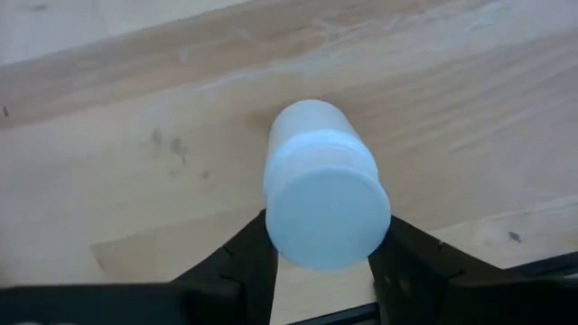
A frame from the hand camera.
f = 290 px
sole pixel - sole not visible
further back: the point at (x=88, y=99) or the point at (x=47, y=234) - the point at (x=47, y=234)
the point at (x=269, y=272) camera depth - 0.084 meters
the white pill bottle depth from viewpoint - 0.080 meters
